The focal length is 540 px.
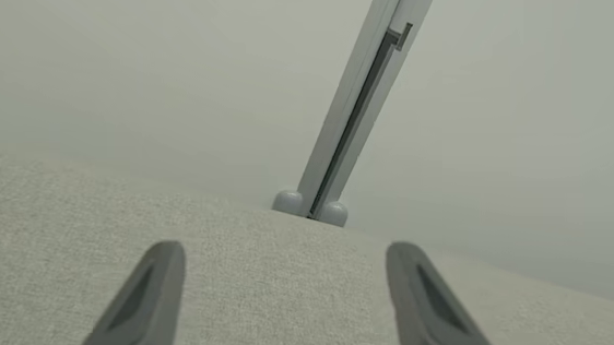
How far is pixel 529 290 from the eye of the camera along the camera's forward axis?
47.2 centimetres

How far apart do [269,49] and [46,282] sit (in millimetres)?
451

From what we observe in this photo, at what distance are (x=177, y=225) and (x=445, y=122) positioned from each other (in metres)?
0.459

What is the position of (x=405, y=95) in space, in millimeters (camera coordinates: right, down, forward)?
(127, -98, 703)

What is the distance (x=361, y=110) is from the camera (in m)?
0.716

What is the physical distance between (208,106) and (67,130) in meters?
0.186

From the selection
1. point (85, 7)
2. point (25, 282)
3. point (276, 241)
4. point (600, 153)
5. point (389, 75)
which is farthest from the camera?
point (600, 153)

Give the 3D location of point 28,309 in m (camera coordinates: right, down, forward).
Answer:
(-0.136, 0.067, 0.252)

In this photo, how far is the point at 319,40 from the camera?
66.4 cm

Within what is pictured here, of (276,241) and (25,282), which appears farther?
(276,241)

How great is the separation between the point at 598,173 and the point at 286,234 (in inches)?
22.25

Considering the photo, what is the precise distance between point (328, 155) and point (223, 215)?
34.6 centimetres

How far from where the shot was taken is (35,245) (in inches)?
11.70

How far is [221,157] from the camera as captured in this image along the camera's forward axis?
725mm

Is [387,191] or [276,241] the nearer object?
[276,241]

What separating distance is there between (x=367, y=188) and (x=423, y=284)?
67.5cm

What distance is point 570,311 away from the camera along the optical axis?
0.455 meters

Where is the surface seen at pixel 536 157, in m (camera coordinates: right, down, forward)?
(0.321, -0.020, 0.754)

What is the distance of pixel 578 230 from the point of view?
81.7 centimetres

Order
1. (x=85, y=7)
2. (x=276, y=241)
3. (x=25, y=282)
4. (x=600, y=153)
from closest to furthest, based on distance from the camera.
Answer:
(x=25, y=282) < (x=276, y=241) < (x=85, y=7) < (x=600, y=153)

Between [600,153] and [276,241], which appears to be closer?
[276,241]

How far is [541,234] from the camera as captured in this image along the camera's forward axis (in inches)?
32.07

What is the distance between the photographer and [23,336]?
0.237m
